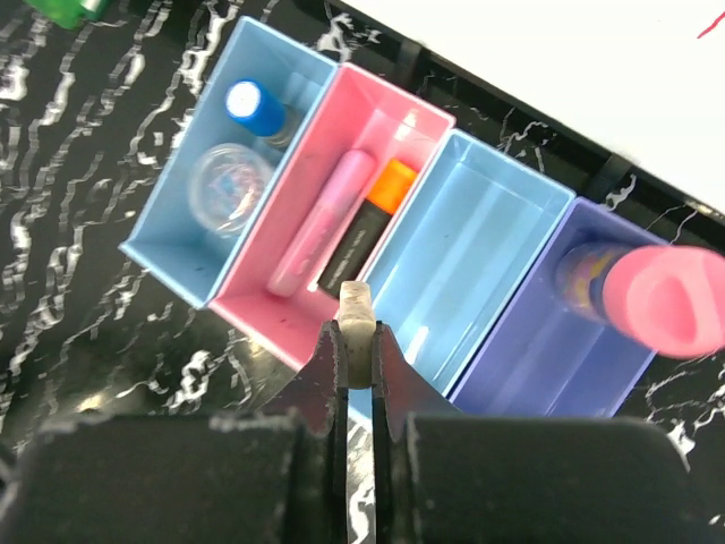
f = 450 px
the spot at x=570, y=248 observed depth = 27.5 cm
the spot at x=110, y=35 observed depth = 37.5 cm
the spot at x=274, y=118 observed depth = 29.0 cm
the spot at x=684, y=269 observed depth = 16.0 cm
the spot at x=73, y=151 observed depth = 38.8 cm
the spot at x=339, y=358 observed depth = 11.2 cm
